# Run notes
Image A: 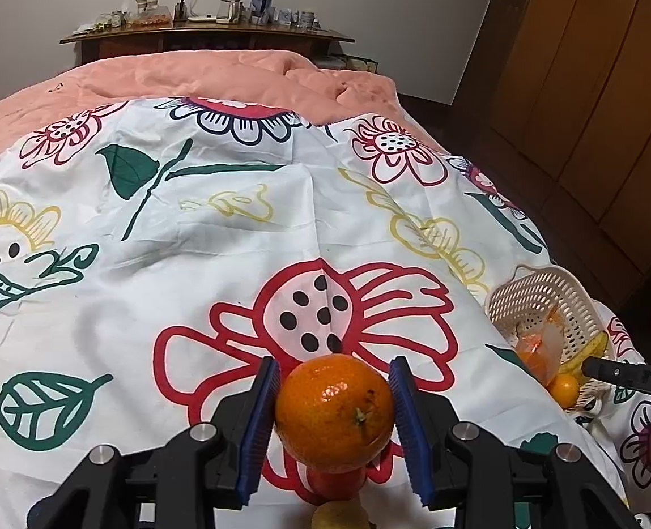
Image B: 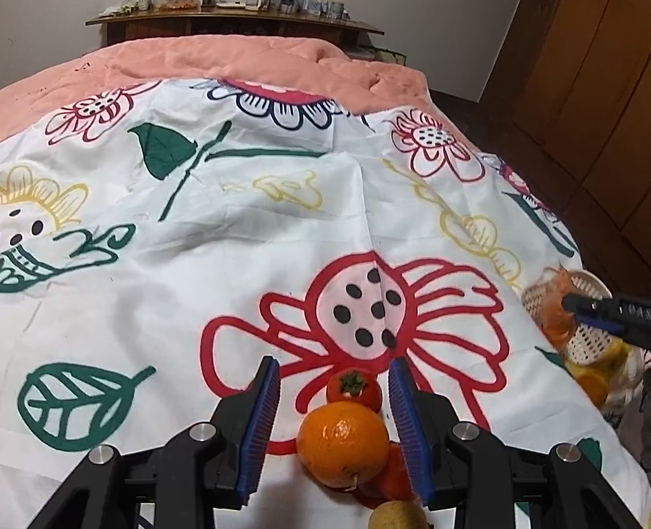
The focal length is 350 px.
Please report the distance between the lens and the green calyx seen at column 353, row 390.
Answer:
It's about 14.6 centimetres away.
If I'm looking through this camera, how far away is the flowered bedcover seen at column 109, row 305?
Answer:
The depth is 15.8 centimetres.
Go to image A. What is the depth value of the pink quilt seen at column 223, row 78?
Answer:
Roughly 72.6 centimetres from the viewpoint.
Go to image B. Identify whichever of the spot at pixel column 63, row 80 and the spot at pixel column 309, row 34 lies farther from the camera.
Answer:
The spot at pixel column 309, row 34, by depth.
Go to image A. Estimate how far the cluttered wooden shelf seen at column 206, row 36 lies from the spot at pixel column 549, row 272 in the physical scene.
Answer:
My estimate is 242.4 centimetres.
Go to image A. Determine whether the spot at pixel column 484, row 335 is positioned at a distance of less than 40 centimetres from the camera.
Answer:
yes
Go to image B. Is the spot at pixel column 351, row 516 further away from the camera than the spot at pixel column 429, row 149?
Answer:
no
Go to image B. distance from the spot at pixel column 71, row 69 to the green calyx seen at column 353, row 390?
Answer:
I'd say 124.9 centimetres.
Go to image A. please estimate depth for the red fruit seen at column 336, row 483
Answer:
It's roughly 13.2 centimetres from the lens.
